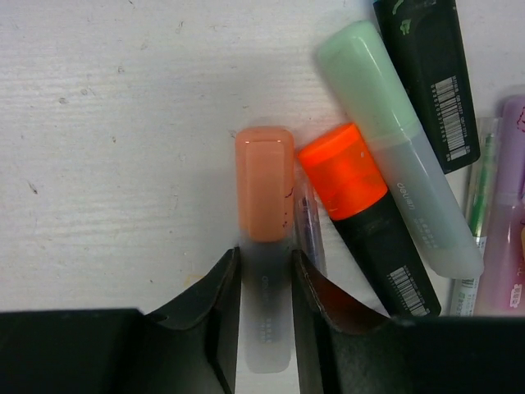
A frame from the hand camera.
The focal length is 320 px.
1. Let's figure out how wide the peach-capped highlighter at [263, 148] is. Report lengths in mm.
roughly 21 mm
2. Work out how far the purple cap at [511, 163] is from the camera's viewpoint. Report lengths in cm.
roughly 13.5 cm
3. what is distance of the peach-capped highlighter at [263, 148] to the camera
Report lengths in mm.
roughly 121 mm
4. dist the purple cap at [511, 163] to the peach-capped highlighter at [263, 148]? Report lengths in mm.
roughly 106 mm
